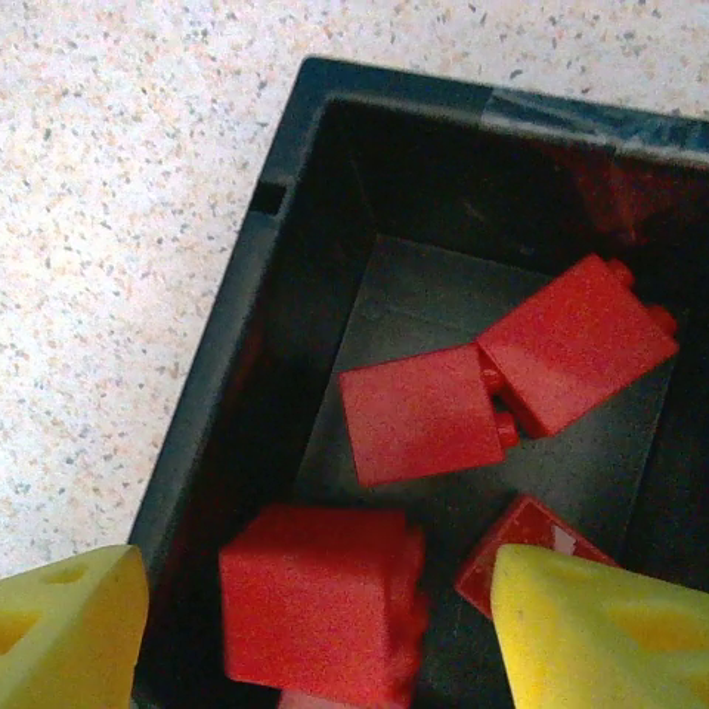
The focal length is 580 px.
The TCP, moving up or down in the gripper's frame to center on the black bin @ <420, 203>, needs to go 0.040 m up.
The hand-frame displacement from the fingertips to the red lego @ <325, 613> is 0.002 m right, 0.032 m down and 0.020 m forward.
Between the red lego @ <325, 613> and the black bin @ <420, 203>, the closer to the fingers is the red lego.
